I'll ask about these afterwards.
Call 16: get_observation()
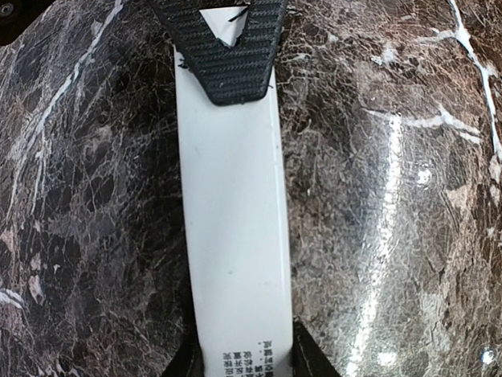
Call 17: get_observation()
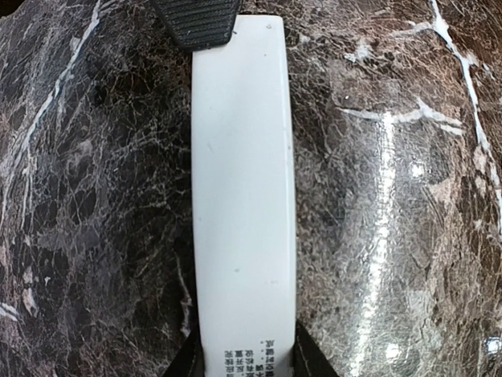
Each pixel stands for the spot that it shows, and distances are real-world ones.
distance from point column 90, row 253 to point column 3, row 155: 0.095 m.
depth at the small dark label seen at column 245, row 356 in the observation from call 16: 0.074 m.
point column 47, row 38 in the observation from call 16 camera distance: 0.132 m.
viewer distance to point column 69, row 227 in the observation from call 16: 0.114 m.
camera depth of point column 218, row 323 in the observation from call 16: 0.074 m.
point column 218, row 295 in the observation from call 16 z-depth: 0.074 m.
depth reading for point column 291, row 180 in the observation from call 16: 0.112 m.
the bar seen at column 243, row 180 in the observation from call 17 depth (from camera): 0.074 m.
